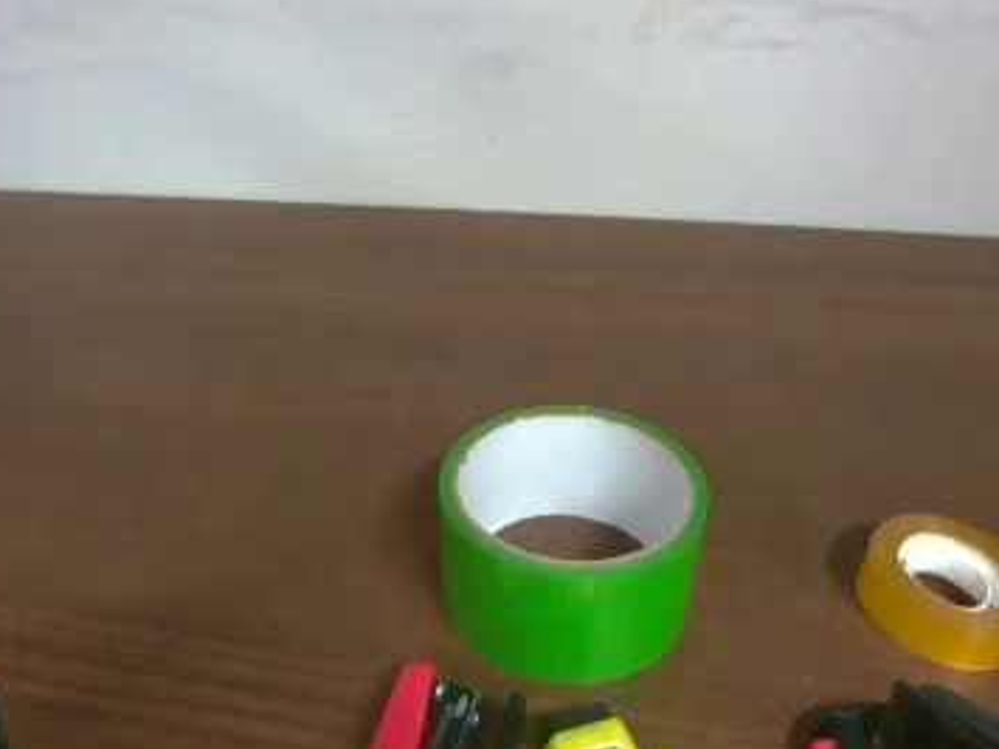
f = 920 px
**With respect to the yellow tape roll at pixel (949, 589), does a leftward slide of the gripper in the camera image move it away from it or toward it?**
away from it

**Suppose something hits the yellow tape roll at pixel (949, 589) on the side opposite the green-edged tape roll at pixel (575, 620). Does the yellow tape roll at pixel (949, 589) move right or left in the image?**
left

